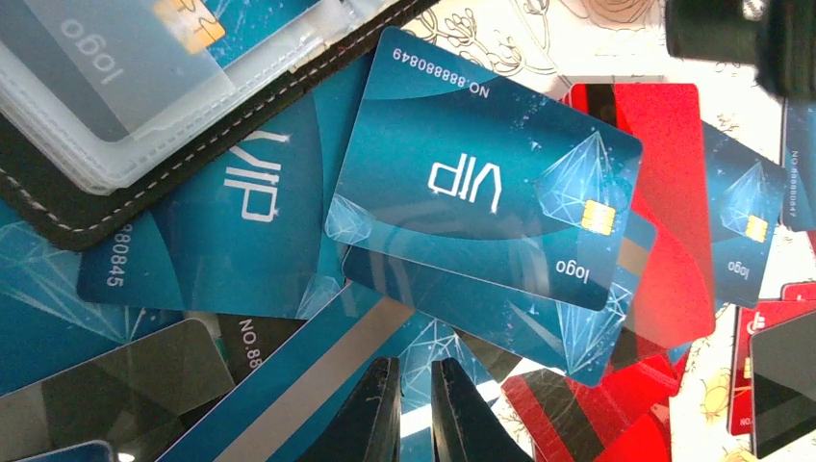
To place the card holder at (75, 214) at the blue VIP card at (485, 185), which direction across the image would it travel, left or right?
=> Right
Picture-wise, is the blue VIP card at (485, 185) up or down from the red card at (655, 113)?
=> Down
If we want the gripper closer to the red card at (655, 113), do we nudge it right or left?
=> Right
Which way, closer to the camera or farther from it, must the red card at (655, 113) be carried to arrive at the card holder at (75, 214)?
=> Closer
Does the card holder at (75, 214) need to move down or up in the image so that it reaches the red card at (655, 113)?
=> Up
